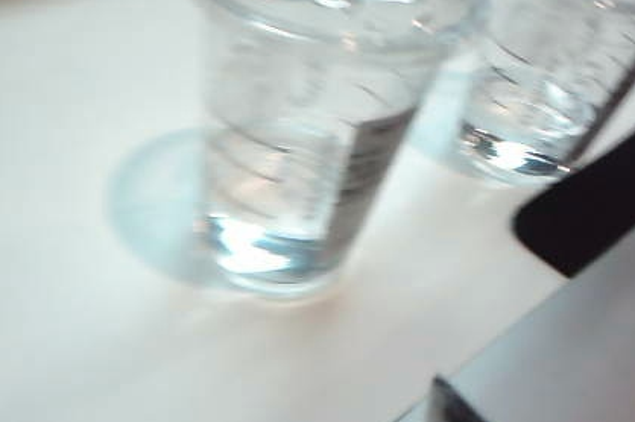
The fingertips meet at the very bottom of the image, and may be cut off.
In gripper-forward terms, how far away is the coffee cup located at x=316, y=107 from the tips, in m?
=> 0.120 m
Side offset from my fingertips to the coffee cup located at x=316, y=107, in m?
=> Right by 0.034 m
